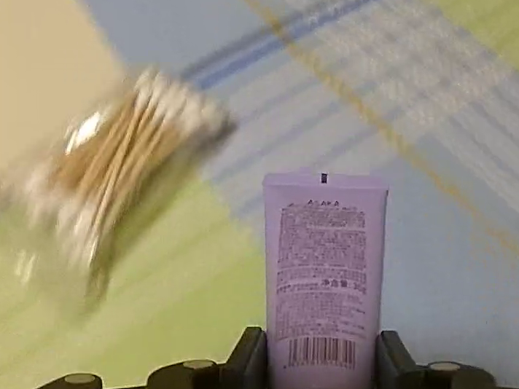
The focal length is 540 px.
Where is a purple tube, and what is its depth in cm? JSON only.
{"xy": [324, 222], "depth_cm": 12.4}
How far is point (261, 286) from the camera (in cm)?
18.2
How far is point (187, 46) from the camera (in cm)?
24.0
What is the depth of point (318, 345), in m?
0.122
